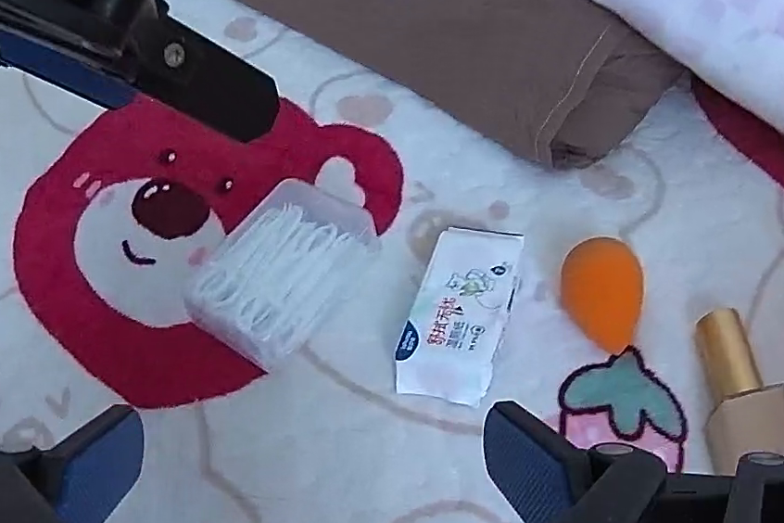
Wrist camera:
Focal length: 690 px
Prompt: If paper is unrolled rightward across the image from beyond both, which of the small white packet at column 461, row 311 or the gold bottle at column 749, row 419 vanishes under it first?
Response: the small white packet

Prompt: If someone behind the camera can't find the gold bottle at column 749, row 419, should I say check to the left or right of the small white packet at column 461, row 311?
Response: right

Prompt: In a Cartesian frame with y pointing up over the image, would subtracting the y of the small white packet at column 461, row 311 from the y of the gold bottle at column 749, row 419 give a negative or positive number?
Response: negative

